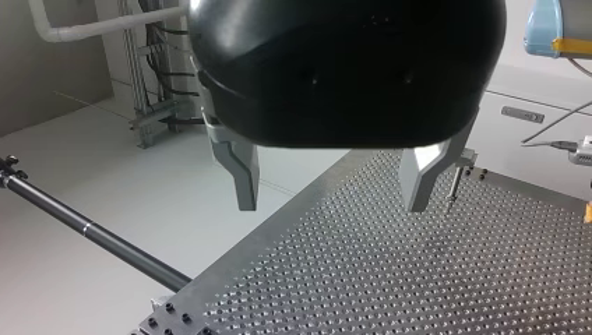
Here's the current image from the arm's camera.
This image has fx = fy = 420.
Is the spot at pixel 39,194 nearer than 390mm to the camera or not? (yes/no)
no
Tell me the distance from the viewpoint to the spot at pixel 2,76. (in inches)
89.8in, roughly.
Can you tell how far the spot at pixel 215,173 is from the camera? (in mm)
The camera is 2137mm from the spot at pixel 215,173.
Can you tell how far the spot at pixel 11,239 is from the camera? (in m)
It's 1.682m away.
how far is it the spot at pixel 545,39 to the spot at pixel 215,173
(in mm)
My estimate is 1653mm.
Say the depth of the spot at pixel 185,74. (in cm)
Roughly 231.5cm.
